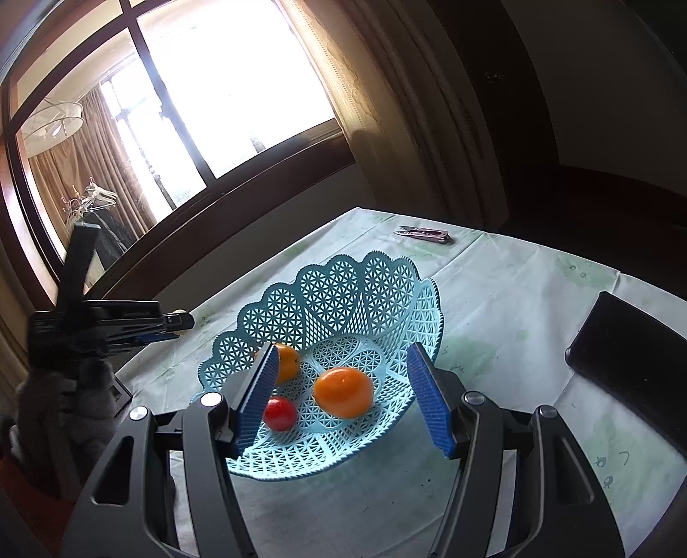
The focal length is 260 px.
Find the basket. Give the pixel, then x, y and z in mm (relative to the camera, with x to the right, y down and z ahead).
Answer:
(343, 295), at (4, 14, 267)

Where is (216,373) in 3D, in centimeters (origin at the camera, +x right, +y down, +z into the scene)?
(-11.7, 8.6, 22.0)

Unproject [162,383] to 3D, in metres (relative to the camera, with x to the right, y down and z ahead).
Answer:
(-0.291, 0.167, 0.336)

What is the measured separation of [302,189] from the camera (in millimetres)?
767

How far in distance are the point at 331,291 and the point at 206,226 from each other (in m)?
0.59

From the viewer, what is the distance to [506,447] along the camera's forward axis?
0.06 meters

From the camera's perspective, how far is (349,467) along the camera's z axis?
0.14 metres

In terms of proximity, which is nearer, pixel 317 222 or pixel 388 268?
pixel 388 268

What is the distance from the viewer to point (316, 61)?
0.62 m

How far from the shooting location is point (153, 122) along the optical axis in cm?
58.9

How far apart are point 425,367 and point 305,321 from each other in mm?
194

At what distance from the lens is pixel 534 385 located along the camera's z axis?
0.411 ft

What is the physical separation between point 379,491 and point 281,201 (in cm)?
75.8

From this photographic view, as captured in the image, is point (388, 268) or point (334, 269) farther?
point (334, 269)

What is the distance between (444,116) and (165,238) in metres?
0.95

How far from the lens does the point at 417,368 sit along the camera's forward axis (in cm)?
10.4

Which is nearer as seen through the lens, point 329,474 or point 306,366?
point 329,474

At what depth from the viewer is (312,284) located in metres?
0.28

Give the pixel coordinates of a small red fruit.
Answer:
[280,413]
